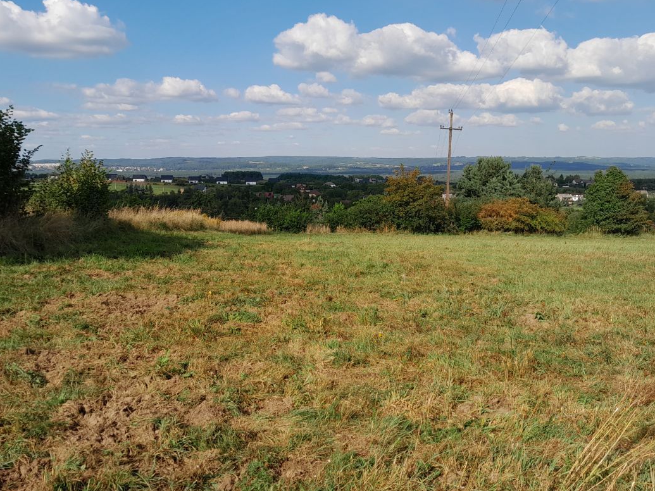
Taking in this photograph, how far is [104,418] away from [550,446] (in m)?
3.03

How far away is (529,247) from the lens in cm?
1716

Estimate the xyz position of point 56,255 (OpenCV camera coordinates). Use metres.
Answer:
(-5.23, 0.20, 9.09)

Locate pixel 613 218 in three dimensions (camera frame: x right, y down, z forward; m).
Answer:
(19.12, -1.83, 32.73)

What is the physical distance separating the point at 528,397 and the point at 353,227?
2173cm

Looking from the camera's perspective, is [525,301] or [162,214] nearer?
[525,301]

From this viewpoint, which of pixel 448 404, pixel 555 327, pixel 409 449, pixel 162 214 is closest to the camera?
pixel 409 449

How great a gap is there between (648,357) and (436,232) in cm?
2152

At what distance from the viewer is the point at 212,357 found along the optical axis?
182 inches

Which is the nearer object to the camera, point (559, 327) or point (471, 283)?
point (559, 327)

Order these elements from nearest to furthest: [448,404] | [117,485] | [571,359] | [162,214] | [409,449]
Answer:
[117,485]
[409,449]
[448,404]
[571,359]
[162,214]

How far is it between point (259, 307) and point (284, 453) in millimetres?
3632

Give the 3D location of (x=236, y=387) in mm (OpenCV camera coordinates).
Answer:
(-755, 1171, 3978)

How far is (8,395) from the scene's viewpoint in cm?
358

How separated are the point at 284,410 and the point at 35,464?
162cm

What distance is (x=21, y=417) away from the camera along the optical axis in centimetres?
328

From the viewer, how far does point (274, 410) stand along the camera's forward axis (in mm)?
3638

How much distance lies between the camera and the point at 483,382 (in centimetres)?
428

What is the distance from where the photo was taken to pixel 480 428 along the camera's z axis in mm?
3455

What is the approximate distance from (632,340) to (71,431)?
18.8ft

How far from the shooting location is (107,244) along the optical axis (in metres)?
10.9

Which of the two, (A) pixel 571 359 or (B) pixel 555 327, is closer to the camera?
(A) pixel 571 359

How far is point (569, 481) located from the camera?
2.88 m
